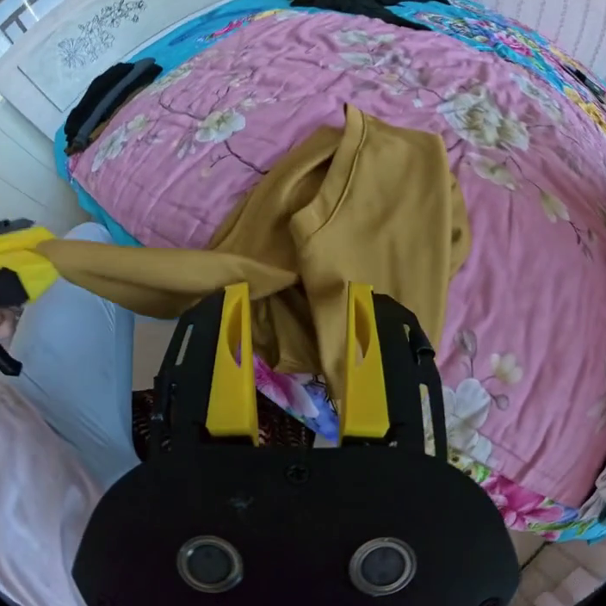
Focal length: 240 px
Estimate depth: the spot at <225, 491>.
approximately 0.04 m
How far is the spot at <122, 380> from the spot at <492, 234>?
approximately 0.58 m
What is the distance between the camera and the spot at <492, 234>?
approximately 0.24 m
